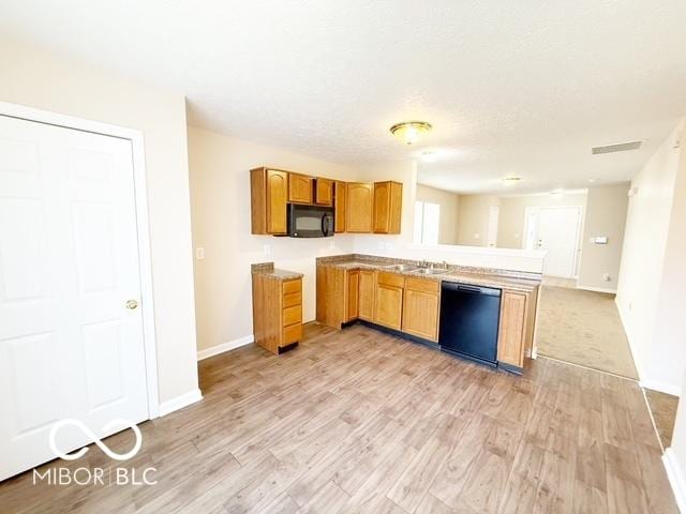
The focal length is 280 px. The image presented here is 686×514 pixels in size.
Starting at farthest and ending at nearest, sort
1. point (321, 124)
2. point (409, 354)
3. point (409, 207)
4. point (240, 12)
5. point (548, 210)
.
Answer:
point (548, 210)
point (409, 207)
point (409, 354)
point (321, 124)
point (240, 12)

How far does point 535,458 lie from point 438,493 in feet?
2.52

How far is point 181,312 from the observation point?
2.29 m

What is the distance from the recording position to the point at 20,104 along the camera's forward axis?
157 centimetres

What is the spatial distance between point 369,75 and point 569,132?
235 cm

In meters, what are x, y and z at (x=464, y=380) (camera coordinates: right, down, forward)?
(1.22, 1.24, 2.77)

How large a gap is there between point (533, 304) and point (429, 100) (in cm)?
246

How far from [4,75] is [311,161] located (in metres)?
2.95

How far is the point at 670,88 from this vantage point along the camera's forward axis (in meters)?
1.90

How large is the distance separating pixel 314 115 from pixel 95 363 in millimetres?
2577

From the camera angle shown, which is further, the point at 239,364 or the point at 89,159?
the point at 239,364

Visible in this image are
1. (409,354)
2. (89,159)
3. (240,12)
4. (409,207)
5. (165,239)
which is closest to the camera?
(240,12)

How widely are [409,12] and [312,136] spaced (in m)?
1.95

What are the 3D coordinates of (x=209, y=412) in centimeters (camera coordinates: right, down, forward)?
(-108, 127, 224)

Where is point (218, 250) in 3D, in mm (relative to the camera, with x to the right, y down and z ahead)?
(-1443, -80, 3188)

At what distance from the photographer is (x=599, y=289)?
655cm

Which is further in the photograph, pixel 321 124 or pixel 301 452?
pixel 321 124

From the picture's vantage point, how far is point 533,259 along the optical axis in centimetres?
321

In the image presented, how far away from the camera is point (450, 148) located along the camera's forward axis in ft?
11.7

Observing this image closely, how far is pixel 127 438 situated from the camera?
197cm

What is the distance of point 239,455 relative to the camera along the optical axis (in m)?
1.83

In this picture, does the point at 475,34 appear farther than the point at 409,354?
No

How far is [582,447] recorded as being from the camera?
1938 millimetres
